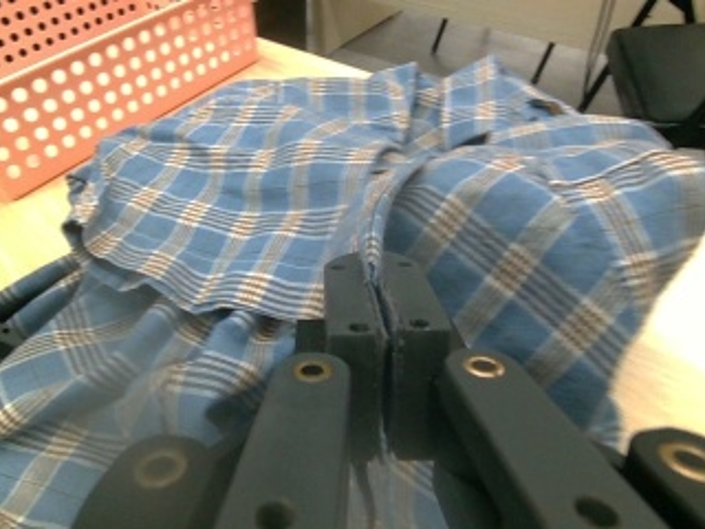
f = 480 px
From the lens, the shirt at (x=223, y=199) is about 268 millimeters away.
In the comparison between the spot at pixel (x=175, y=413) and the basket at (x=47, y=67), the closer to the camera is the spot at pixel (x=175, y=413).
Relative to the camera, the spot at pixel (x=263, y=232) is deeper than the spot at pixel (x=269, y=300) by 34 millimeters.
The spot at pixel (x=128, y=353) lies at roughly 212 millimeters from the camera.
Relative to the camera, the spot at pixel (x=7, y=234) sits at a depth of 316 millimeters.
